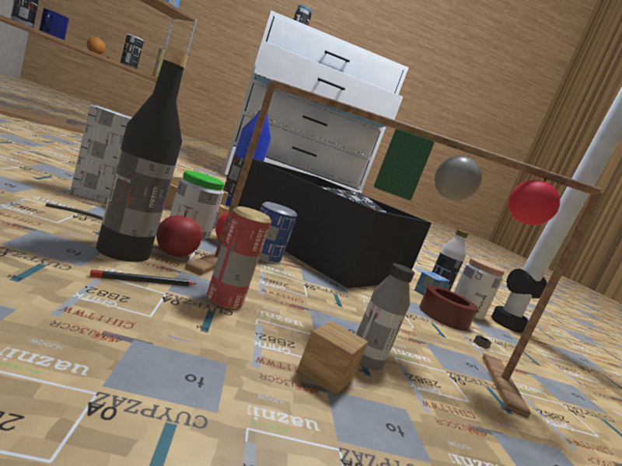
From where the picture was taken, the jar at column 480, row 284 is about 90.0 cm away.
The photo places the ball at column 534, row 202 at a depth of 54.0 cm.
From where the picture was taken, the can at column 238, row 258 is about 51.0 cm away.
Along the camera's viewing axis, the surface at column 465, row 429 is 45.0 cm out.
